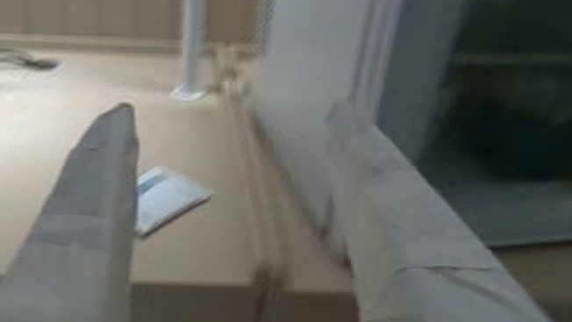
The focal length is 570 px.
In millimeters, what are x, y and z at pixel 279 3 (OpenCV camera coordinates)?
(-12, -209, 768)

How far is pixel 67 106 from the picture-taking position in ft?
2.918

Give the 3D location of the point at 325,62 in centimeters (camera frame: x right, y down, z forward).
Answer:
(3.9, -10.7, 63.9)

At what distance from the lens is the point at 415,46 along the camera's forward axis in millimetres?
527

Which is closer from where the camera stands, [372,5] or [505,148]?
[372,5]

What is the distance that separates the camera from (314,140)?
0.680 meters

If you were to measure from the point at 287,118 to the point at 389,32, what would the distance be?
265 mm

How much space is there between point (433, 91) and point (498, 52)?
192mm

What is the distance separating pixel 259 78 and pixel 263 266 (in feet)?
1.211

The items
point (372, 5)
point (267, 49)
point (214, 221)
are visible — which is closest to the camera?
point (372, 5)

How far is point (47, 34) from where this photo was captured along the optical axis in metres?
1.101

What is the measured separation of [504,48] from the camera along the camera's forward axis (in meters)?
0.700

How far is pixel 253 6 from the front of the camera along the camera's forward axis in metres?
1.140

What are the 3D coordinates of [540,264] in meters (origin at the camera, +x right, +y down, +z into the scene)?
(0.280, 0.116, 0.704)

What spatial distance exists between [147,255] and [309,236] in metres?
0.190

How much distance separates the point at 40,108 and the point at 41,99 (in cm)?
3.9

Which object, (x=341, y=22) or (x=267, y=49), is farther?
(x=267, y=49)

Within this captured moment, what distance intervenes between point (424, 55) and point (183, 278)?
1.031ft

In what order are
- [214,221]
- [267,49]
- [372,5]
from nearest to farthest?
[372,5]
[214,221]
[267,49]

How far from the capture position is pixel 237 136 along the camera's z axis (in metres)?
0.843

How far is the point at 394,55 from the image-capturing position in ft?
1.724

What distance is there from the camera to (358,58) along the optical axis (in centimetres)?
57.1
